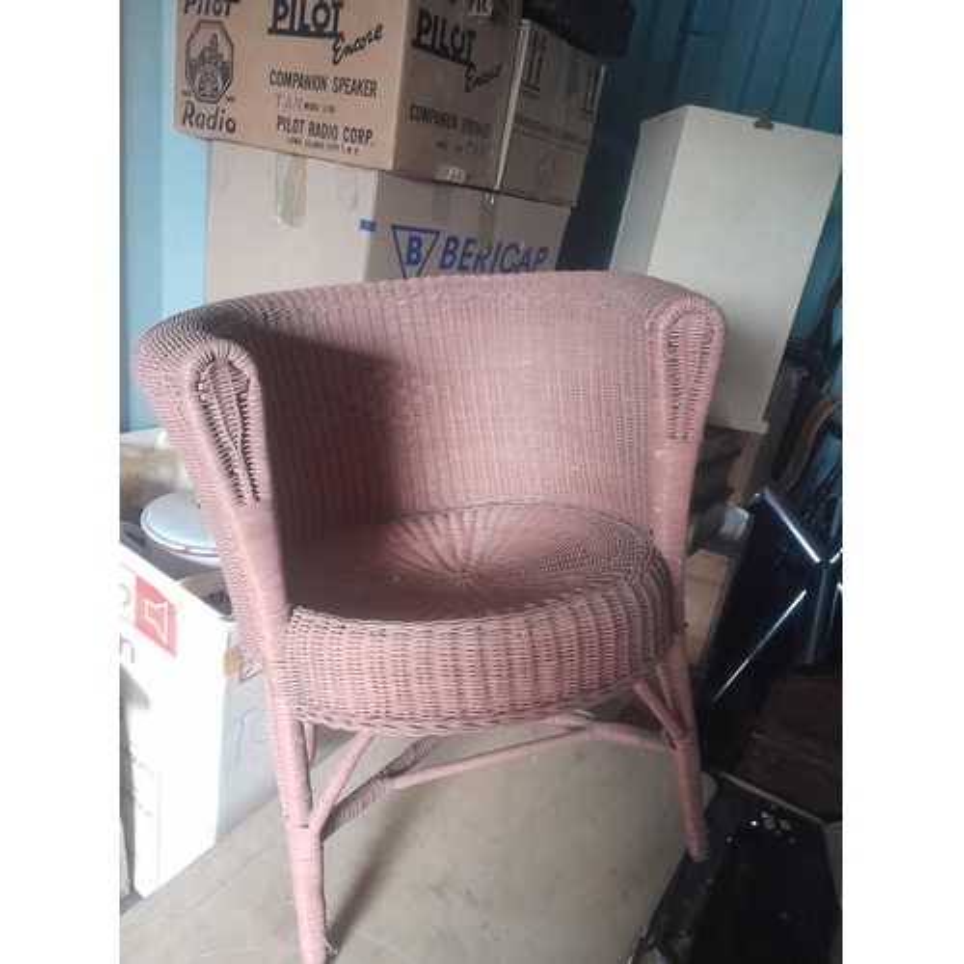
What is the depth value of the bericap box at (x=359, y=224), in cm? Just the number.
162
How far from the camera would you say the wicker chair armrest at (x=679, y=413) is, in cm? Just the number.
127
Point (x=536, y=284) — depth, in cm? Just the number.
143
